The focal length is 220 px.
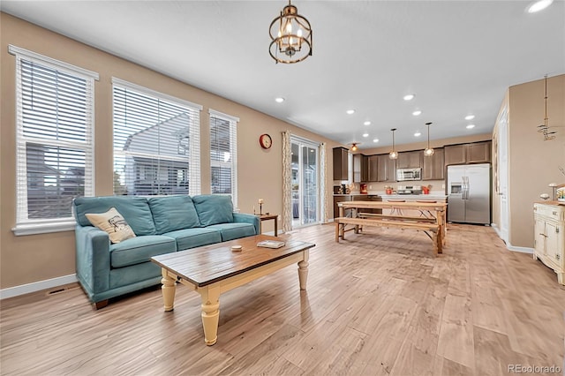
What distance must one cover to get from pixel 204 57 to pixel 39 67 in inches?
67.4

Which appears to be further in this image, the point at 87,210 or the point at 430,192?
the point at 430,192

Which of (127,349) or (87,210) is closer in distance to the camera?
(127,349)

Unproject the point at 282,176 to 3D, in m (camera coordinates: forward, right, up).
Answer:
(5.32, 0.01, 0.28)

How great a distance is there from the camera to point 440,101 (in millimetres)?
4262

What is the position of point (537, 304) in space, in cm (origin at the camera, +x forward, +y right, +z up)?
(199, 227, -104)

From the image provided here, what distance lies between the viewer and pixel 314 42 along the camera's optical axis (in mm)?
2559

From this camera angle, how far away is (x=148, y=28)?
7.72ft

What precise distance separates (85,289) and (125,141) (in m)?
1.79

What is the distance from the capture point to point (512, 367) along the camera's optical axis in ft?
4.28

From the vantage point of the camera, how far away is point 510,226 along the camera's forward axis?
369 cm

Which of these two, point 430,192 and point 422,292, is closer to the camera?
point 422,292

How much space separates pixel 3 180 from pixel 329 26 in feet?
11.7

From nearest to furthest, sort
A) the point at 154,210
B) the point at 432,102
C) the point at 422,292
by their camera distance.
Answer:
the point at 422,292
the point at 154,210
the point at 432,102

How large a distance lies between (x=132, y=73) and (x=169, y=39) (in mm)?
914

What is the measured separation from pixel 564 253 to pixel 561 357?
1.64 metres

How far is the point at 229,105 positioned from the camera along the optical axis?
4.22m

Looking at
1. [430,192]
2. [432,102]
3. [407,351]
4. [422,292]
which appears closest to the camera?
[407,351]

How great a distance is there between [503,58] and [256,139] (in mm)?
3926

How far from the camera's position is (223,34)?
2.42m

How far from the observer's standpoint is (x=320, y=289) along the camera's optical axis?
234 centimetres

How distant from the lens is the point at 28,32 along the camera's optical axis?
7.55 ft

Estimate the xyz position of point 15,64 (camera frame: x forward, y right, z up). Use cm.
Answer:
(225, -269, 124)
